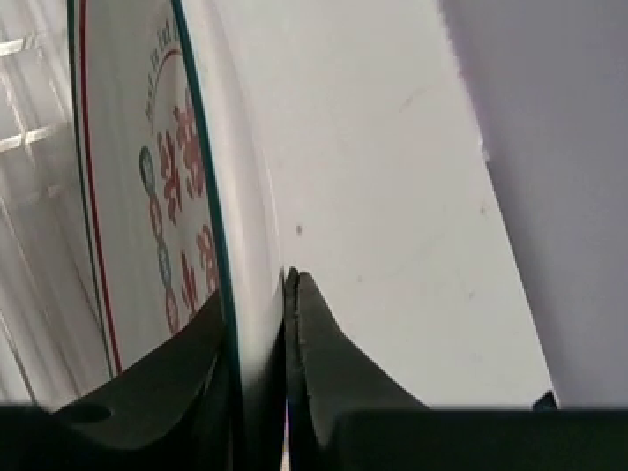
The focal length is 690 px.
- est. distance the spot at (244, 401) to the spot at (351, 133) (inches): 20
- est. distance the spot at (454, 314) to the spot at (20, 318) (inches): 15
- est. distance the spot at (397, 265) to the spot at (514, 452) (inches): 23
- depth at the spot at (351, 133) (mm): 584
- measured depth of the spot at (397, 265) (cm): 61
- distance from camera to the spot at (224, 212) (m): 0.10
